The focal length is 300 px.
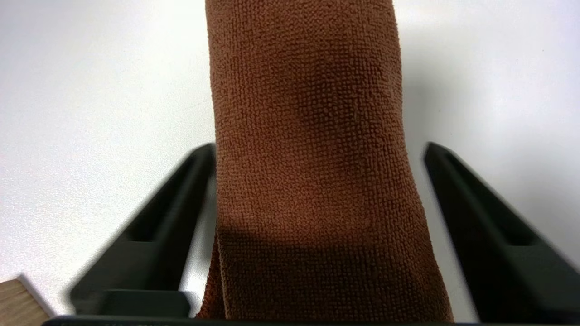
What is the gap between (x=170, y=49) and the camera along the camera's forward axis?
0.150 meters

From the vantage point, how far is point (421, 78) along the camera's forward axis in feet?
0.560

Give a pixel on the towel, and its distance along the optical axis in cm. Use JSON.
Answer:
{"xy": [308, 159], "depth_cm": 9.7}

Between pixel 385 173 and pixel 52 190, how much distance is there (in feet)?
0.466

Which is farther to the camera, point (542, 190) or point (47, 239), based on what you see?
point (542, 190)

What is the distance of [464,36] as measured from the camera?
0.593 feet

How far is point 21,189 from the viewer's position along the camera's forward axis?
129 millimetres

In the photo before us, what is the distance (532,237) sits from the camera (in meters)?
0.080

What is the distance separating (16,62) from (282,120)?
0.136m

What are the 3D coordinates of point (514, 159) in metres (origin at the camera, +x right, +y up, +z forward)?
(0.130, 0.004, 0.172)

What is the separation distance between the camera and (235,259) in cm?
9.8

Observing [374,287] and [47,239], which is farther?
[47,239]

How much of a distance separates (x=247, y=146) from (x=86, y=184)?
87 mm

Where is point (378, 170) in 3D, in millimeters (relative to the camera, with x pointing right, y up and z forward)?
(28, -1, 94)

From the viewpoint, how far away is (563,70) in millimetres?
188

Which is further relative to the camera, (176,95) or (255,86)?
(176,95)

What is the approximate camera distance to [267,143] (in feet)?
0.326

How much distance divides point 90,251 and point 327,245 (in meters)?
0.108
